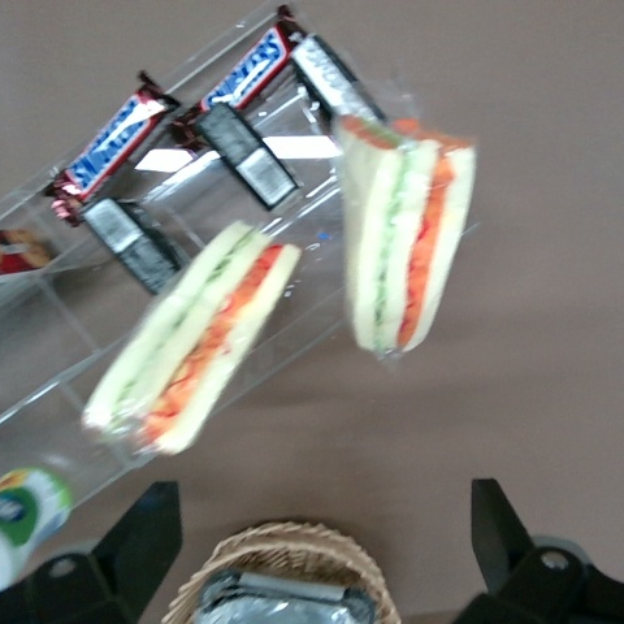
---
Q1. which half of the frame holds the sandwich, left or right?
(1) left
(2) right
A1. 1

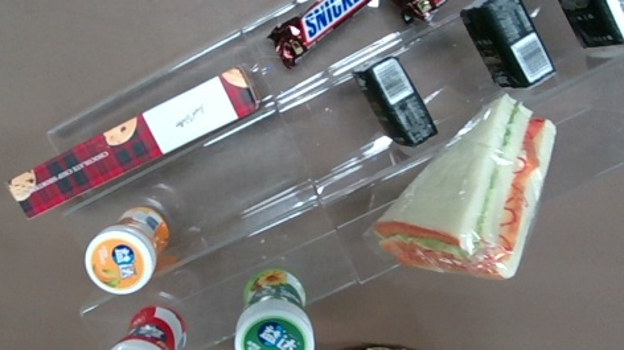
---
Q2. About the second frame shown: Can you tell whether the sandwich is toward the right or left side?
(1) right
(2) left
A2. 1

